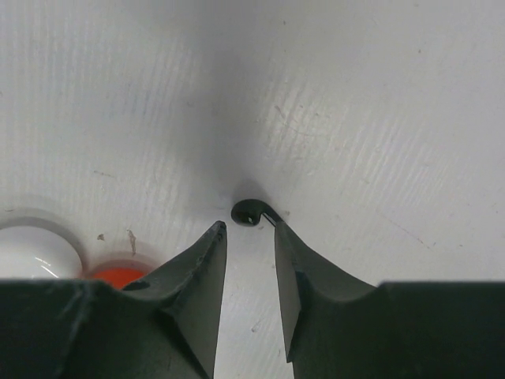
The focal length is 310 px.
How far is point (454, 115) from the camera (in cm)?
15.9
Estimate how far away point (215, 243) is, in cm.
11.3
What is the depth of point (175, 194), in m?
0.16
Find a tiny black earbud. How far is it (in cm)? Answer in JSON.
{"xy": [250, 212], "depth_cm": 16.2}
